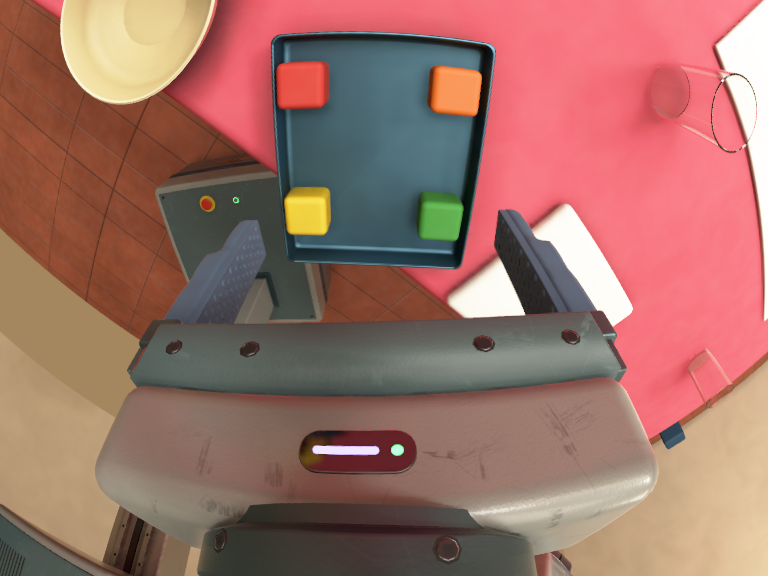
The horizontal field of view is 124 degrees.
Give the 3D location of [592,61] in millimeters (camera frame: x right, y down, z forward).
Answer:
(196, -213, 246)

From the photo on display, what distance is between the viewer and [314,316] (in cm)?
111.2

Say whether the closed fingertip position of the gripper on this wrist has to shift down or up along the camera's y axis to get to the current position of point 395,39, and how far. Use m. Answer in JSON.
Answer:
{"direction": "up", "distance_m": 0.182}

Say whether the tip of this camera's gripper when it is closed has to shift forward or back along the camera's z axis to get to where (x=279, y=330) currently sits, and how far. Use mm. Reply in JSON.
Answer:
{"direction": "back", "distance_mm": 84}

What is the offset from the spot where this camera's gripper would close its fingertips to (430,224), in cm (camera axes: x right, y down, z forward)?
(4.6, -3.2, 15.8)

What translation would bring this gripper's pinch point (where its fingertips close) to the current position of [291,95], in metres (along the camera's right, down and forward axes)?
(-0.071, -0.127, 0.087)

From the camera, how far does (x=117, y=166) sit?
1029 millimetres

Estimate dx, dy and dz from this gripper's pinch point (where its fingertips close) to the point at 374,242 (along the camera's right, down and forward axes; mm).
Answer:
(-7, -21, 209)

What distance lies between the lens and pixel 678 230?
0.348m

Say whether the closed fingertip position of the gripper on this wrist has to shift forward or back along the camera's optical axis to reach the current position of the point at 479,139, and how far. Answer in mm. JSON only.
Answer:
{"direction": "forward", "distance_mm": 121}

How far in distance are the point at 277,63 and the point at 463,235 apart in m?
0.235

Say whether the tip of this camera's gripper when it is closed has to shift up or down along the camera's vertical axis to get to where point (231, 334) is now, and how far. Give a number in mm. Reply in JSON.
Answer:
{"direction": "down", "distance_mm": 37}

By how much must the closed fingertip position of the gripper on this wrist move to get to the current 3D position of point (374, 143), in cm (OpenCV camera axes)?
(-0.6, -10.6, 14.5)

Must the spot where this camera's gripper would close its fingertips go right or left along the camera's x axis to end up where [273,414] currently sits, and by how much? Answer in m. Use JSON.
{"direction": "left", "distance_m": 0.017}

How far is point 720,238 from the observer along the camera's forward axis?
34.9 cm

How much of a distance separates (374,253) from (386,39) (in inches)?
8.35

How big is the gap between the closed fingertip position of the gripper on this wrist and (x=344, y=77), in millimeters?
192

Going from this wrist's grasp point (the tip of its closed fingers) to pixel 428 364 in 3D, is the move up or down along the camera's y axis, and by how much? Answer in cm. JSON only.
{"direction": "down", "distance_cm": 4.1}

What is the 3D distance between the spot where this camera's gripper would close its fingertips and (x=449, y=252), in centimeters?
22.7

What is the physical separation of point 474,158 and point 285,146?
174mm
